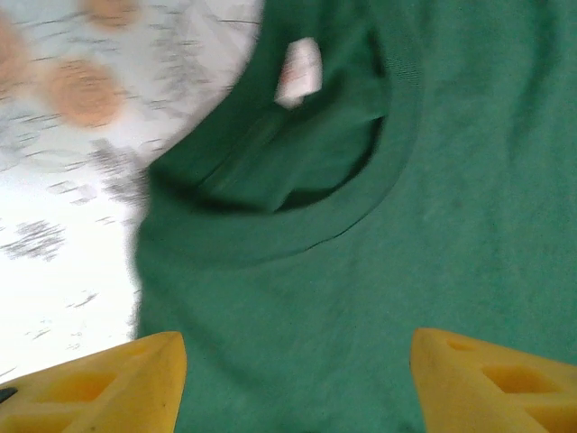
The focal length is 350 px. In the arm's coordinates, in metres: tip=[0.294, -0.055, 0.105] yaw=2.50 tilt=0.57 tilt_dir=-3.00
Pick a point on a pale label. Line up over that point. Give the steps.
Pale label: at (299, 70)
Going straight down, the gripper lands at: (218, 271)
Offset right in the image ≈ 0.043 m
Offset up in the image ≈ 0.105 m
Image right, in the arm's axes = (cos(yaw), sin(yaw)) = (cos(2.50), sin(2.50)) = (-0.801, 0.598)
Image up, in the arm's axes = (-sin(yaw), cos(yaw)) = (-0.598, -0.801)
Move = offset right × image right + offset up × image up = 0.043 × (-0.801, 0.598) + 0.105 × (-0.598, -0.801) = (-0.097, -0.058) m
New position = tip + move = (0.294, -0.055) + (-0.097, -0.058) = (0.197, -0.113) m
Distance to move = √((-0.097)² + (-0.058)²) = 0.113 m
Lined up before the move (within 0.02 m)? 0.113 ≥ 0.02, so no
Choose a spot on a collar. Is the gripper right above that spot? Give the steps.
Collar: at (361, 198)
Going straight down, the gripper lands at: (218, 271)
Offset right in the image ≈ 0.089 m
Offset up in the image ≈ 0.036 m
Image right, in the arm's axes = (cos(yaw), sin(yaw)) = (cos(2.50), sin(2.50)) = (-0.801, 0.598)
Image up, in the arm's axes = (-sin(yaw), cos(yaw)) = (-0.598, -0.801)
Move = offset right × image right + offset up × image up = 0.089 × (-0.801, 0.598) + 0.036 × (-0.598, -0.801) = (-0.093, 0.024) m
New position = tip + move = (0.294, -0.055) + (-0.093, 0.024) = (0.201, -0.031) m
Distance to move = √((-0.093)² + 0.024²) = 0.096 m
Lined up (within 0.02 m)? 0.096 ≥ 0.02, so no
